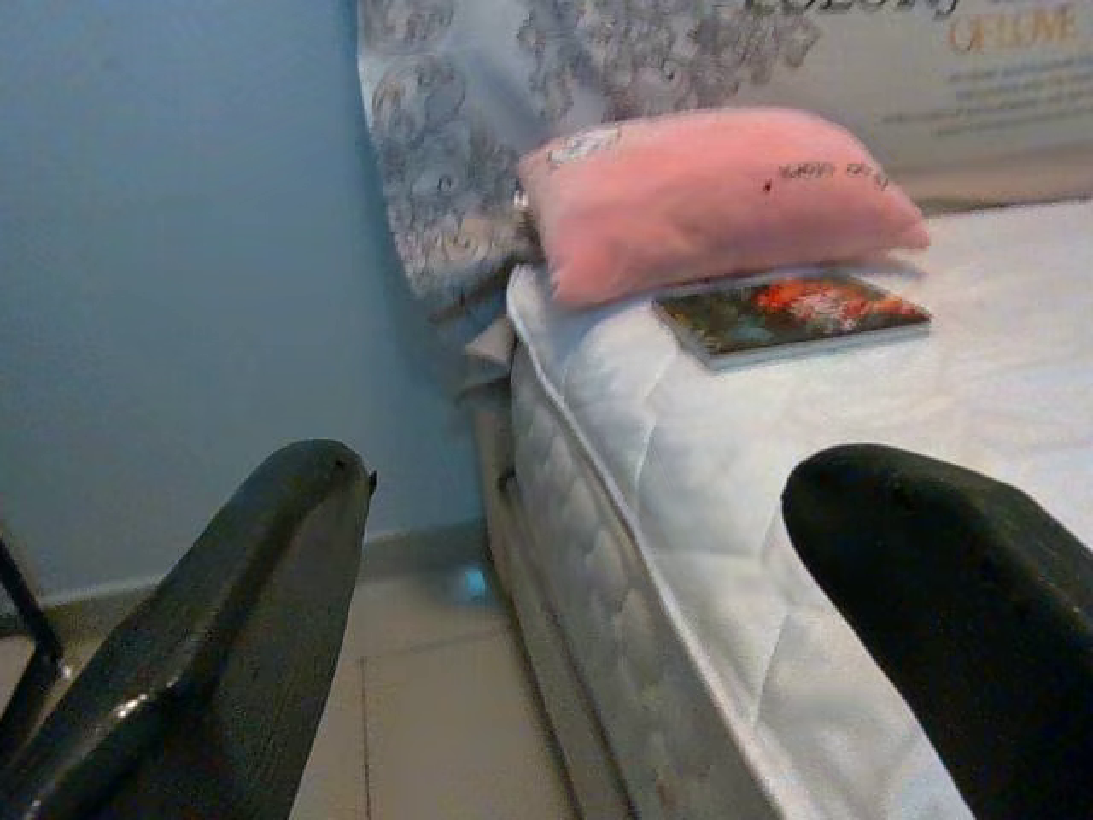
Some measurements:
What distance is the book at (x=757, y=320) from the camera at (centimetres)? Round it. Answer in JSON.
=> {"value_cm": 61}
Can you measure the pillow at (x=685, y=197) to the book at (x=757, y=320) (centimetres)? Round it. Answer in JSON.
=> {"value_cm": 15}
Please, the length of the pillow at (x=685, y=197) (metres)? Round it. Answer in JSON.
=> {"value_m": 0.35}
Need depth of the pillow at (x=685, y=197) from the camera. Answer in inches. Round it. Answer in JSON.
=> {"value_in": 27}
